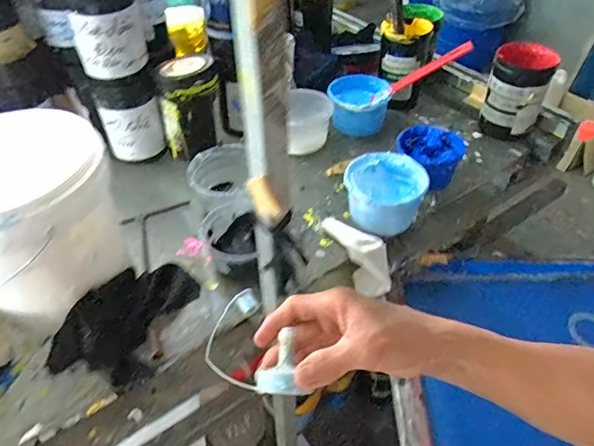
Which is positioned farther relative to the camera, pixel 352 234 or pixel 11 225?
pixel 352 234

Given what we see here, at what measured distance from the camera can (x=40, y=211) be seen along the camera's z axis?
47.7 cm

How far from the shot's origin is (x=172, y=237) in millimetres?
739

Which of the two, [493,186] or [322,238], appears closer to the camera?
[322,238]

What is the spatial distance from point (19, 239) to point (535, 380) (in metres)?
0.507

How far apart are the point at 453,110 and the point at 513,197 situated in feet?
0.715

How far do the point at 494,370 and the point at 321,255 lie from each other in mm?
354

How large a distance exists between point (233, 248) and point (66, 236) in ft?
0.832

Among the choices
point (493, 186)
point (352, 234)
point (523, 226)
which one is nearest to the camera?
point (352, 234)

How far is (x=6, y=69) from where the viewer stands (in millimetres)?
769

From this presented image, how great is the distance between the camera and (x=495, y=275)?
0.824 m

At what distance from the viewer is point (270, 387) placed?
347mm

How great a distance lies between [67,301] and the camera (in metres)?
0.566

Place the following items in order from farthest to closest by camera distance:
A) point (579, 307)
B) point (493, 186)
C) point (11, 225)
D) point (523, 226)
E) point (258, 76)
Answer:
point (523, 226) > point (493, 186) > point (579, 307) > point (11, 225) > point (258, 76)

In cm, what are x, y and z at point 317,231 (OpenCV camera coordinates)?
(3.3, 1.4, 74.3)

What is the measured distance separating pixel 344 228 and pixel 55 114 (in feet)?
1.407

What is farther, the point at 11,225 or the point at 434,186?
the point at 434,186

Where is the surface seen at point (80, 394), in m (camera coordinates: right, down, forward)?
(-0.258, 0.205, 0.552)

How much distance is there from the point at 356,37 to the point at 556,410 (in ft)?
3.657

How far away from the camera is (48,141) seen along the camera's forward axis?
0.553 meters

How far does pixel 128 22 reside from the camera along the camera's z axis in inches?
27.78

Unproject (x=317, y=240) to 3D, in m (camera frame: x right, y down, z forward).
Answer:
(0.032, 0.028, 0.737)

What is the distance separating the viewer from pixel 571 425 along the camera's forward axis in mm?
389
